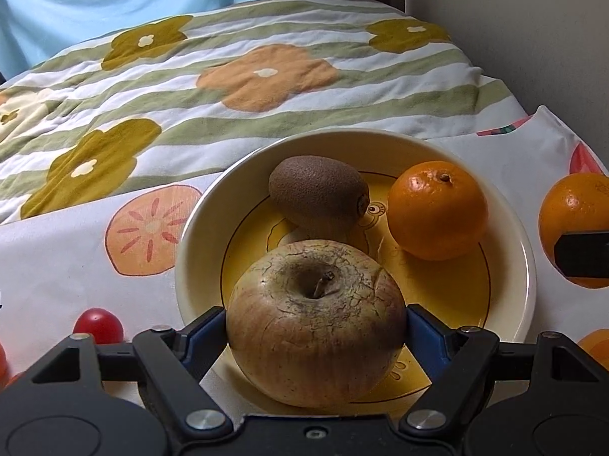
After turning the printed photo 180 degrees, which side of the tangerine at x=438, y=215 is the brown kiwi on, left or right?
right

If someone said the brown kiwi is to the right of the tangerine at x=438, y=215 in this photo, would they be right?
no

